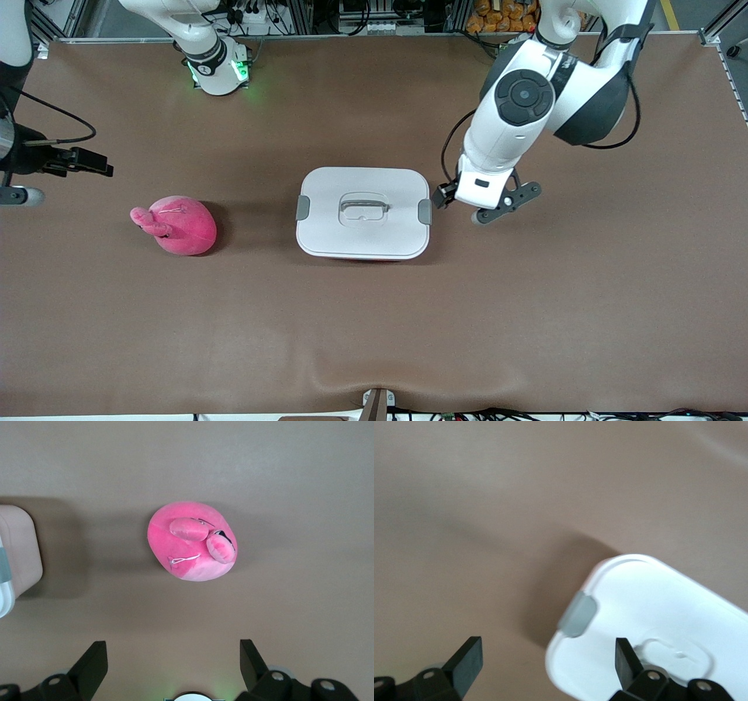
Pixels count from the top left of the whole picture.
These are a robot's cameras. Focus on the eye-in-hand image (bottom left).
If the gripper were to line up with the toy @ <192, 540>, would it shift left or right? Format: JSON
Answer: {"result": "right"}
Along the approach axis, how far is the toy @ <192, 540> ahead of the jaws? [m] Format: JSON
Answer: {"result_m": 0.198}
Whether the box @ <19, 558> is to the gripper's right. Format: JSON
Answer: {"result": false}
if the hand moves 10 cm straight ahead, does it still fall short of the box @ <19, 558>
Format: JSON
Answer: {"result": true}
